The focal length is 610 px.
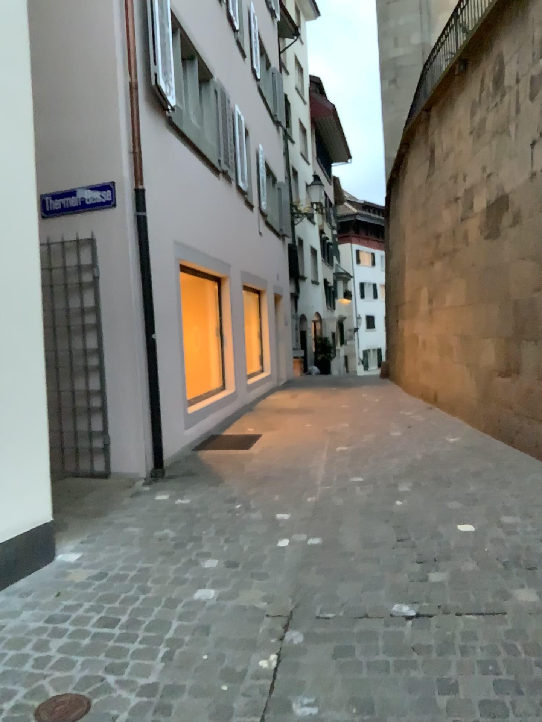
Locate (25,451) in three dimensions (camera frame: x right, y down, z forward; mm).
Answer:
(-1290, 519, 3195)

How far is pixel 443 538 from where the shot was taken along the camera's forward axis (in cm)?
345

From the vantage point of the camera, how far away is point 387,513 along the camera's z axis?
396cm

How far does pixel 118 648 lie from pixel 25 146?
2524mm

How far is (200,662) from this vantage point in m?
2.37

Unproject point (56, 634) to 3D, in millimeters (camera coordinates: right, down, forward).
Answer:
(-903, 1192, 2561)

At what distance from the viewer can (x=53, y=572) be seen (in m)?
3.16

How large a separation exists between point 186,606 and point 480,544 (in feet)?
5.34

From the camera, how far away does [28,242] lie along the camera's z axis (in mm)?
3199

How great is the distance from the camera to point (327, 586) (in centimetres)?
297

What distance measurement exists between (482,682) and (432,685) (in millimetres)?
180

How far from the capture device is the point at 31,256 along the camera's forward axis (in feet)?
10.5

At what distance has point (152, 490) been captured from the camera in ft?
15.6

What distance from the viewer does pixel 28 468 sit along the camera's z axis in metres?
3.20

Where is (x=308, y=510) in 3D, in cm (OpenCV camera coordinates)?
(26, 108, 416)

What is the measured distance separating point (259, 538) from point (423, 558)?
988mm

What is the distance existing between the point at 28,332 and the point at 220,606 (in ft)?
5.59
